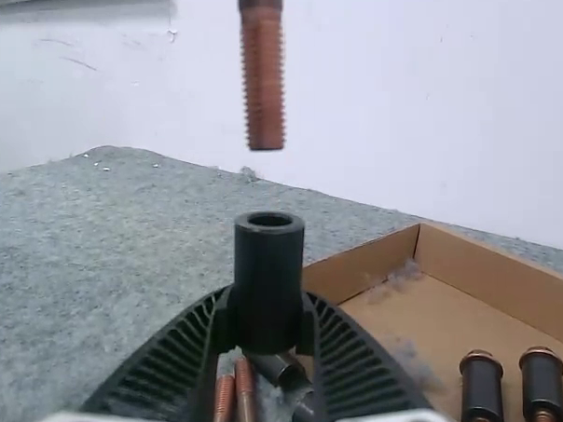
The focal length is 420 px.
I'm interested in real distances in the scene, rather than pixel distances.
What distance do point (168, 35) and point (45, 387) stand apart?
0.480 meters

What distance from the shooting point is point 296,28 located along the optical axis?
46.7cm

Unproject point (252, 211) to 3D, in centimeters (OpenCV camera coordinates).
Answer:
(-3.2, 0.0, 46.2)

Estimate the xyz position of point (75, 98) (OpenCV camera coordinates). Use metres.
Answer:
(-0.349, -0.191, 0.725)

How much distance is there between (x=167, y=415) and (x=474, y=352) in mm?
199

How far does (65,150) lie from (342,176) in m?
0.562

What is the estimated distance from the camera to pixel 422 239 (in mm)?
336

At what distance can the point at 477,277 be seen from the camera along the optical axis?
0.306 metres

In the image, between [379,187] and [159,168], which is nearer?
[379,187]

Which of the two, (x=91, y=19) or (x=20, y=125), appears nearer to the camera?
(x=91, y=19)

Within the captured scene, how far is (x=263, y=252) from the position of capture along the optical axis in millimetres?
112

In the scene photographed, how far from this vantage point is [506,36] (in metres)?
0.362

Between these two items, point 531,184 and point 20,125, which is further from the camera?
point 20,125

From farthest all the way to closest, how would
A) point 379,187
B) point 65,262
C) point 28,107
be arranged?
point 28,107, point 379,187, point 65,262

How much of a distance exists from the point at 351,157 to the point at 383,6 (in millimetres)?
157

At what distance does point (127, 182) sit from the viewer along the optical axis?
536mm

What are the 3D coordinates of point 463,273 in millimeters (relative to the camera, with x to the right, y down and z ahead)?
(138, 47, 314)

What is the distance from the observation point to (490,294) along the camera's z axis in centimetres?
29.8

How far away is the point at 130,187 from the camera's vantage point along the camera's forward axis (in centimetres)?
51.7

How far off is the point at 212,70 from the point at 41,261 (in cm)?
32.0

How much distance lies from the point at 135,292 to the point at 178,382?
238 millimetres

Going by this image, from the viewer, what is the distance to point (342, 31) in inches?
17.32

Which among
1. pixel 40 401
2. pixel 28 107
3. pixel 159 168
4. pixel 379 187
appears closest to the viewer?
pixel 40 401
